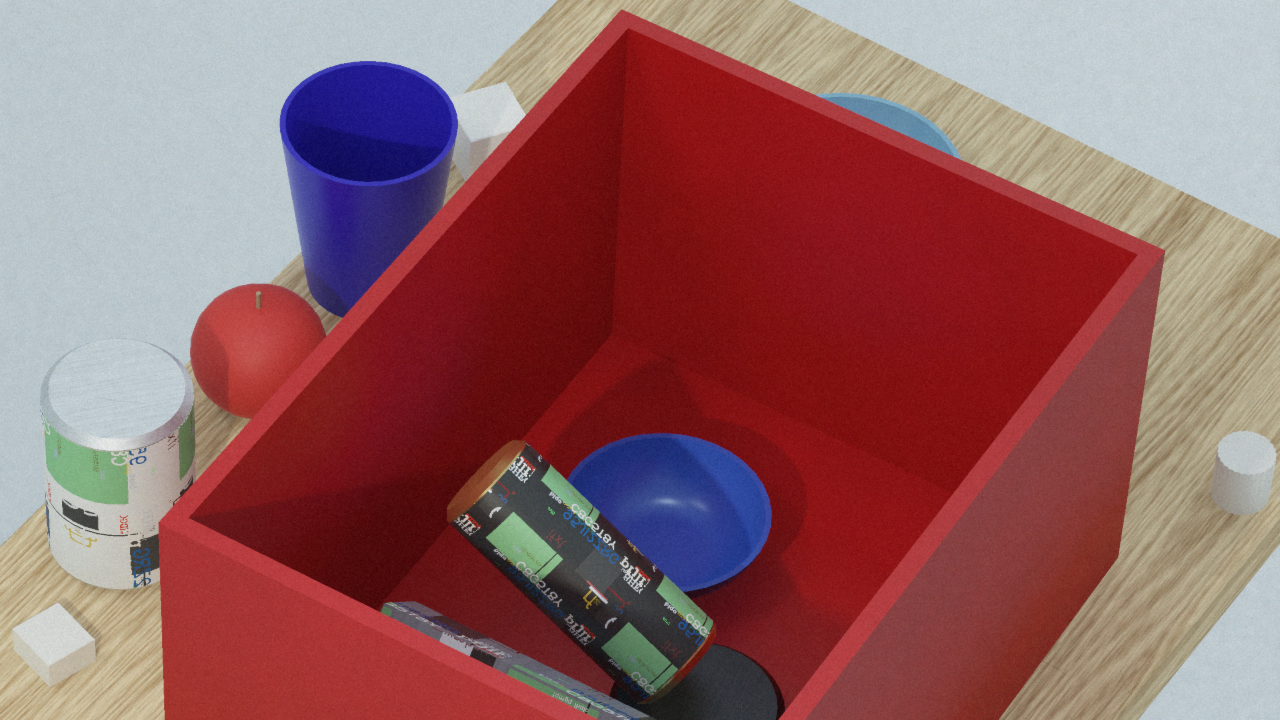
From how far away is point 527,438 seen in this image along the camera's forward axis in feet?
9.47

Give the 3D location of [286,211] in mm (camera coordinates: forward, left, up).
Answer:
(4227, 262, 110)

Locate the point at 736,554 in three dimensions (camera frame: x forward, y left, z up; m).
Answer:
(2.825, -0.048, -0.096)

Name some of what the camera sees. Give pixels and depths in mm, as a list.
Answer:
- cap (1243, 473): 2853 mm
- cup (364, 170): 2954 mm

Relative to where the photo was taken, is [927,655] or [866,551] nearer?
[927,655]

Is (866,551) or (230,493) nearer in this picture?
(230,493)

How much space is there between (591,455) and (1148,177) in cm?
38.4

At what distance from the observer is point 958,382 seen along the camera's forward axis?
2817 millimetres

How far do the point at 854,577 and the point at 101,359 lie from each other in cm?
38.9

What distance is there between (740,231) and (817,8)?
1.58 metres

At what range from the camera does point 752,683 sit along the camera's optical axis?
2.74 metres

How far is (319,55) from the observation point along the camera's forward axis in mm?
4342

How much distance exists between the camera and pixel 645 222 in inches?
112.92

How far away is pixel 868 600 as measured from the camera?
282.2cm

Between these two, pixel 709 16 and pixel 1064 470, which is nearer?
pixel 1064 470

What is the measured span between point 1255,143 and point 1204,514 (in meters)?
1.48

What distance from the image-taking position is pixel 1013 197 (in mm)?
2712

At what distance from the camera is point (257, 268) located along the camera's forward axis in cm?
418.6
